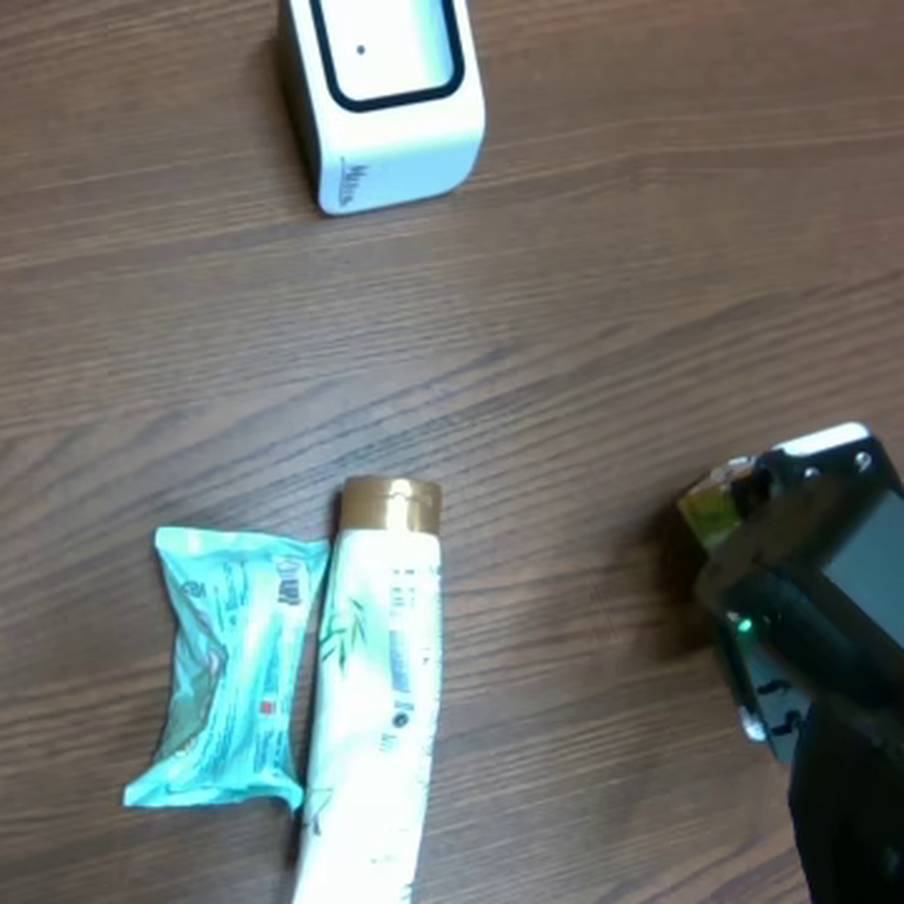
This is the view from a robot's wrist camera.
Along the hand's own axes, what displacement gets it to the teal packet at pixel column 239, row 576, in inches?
It's 2.1 inches left, 5.8 inches down and 9.7 inches forward.
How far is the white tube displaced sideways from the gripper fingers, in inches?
About 0.5 inches right.
